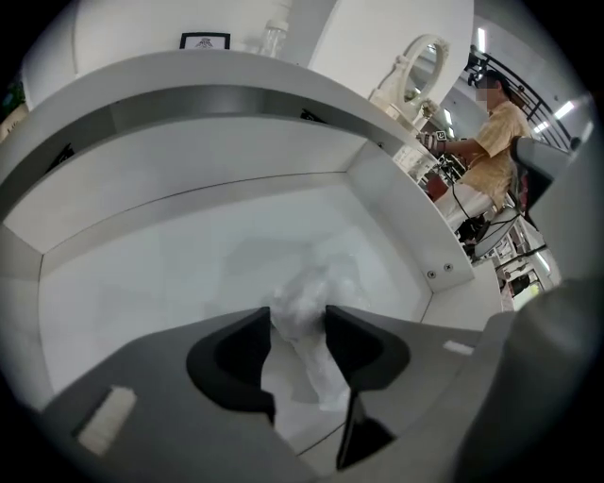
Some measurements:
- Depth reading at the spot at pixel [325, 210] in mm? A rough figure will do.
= 192
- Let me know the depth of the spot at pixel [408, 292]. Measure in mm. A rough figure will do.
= 166
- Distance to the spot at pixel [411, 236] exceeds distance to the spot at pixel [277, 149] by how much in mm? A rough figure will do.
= 36
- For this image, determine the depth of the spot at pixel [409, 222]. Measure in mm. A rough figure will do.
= 195
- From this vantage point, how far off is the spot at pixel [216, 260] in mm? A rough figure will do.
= 121
